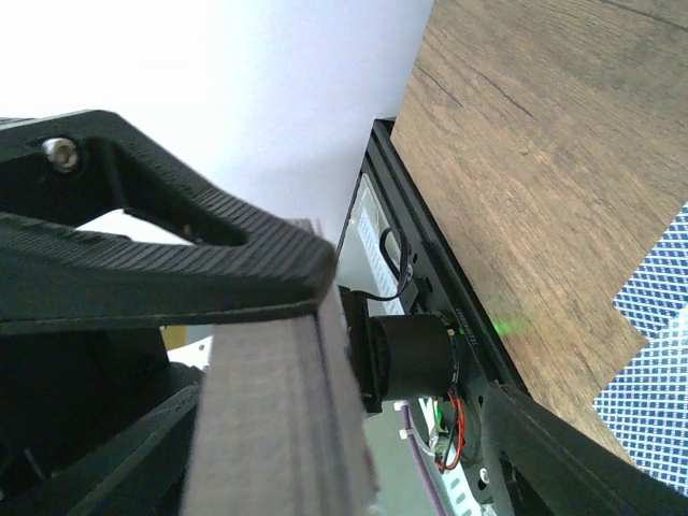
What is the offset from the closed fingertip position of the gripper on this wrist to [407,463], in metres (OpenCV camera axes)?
(0.062, 0.164, 0.306)

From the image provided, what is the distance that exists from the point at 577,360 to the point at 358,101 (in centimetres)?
38.1

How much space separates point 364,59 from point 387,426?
1.320 feet

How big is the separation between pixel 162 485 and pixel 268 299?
0.043 m

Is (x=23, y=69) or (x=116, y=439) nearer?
(x=116, y=439)

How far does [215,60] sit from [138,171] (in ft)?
1.312

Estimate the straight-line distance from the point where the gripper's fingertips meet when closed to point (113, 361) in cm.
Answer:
7.2

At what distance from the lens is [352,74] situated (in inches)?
18.55

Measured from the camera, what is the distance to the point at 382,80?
1.582ft

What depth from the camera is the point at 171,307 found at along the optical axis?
2.46 inches

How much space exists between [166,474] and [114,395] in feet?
0.198

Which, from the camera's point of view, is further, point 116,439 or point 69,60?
point 69,60

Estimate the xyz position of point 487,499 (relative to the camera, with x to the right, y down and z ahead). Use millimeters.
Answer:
(96, 159, 274)

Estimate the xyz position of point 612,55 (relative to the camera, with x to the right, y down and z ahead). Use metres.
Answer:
(0.132, -0.099, 0.202)

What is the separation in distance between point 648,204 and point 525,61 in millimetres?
127

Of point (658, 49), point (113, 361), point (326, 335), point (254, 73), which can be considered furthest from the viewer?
point (254, 73)

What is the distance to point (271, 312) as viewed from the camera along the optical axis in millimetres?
63

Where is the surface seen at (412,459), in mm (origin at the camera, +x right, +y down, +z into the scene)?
(67, 191, 394)

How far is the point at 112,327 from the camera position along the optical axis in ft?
0.204

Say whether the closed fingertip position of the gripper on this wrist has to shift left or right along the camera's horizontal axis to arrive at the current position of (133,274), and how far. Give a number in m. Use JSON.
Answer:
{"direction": "left", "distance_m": 0.032}

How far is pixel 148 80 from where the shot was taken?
1.425 ft

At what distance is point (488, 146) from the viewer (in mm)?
296

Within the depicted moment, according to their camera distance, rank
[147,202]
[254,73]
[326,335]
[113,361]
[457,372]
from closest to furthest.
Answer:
[326,335] → [147,202] → [113,361] → [457,372] → [254,73]

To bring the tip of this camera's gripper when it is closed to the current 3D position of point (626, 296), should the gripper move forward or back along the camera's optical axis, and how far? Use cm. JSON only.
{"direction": "forward", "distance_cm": 9.7}

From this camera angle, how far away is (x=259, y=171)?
0.538m

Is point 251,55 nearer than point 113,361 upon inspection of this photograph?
No

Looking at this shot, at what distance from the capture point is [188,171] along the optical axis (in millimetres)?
91
